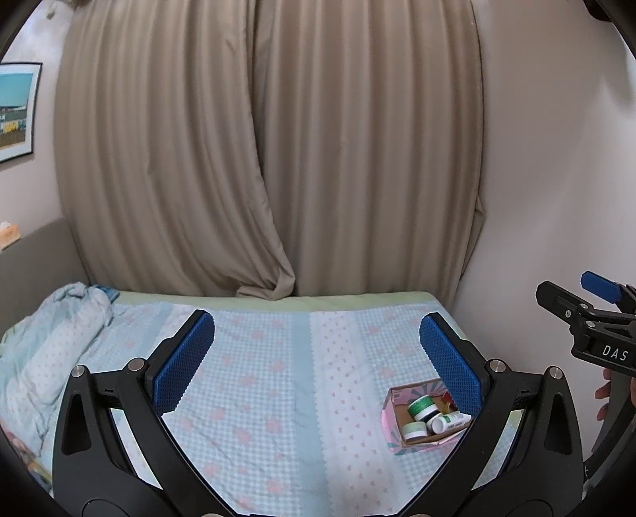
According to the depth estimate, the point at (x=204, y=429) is 48.3cm from the camera.
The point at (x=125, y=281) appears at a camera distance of 103.6cm.
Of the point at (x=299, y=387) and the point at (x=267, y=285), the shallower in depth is the point at (x=299, y=387).
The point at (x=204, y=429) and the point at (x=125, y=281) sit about 98.3cm from each other.
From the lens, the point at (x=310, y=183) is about 92.6cm away.
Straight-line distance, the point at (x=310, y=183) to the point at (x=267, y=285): 48.0cm.
